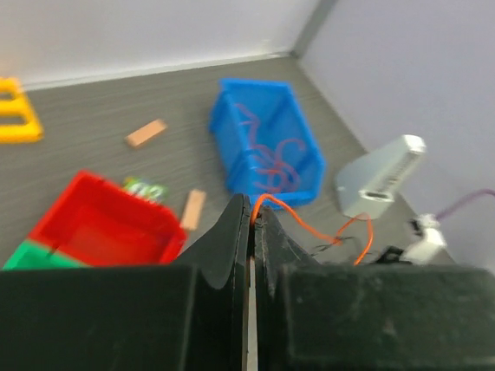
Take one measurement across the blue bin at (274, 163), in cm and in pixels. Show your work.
True size: about 17.5 cm
Opposite edges: (220, 154), (308, 128)
Apparent size = sqrt((308 - 220)^2 + (154 - 128)^2) = 92 px
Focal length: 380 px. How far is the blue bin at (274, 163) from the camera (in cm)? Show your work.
Distance from the camera = focal length * true size / apparent size = 380 * 17.5 / 92 = 72.3 cm
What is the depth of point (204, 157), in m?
0.722
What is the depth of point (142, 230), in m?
0.588
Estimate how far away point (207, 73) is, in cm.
86.5
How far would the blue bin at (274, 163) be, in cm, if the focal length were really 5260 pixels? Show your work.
Distance from the camera = focal length * true size / apparent size = 5260 * 17.5 / 92 = 1000.5 cm
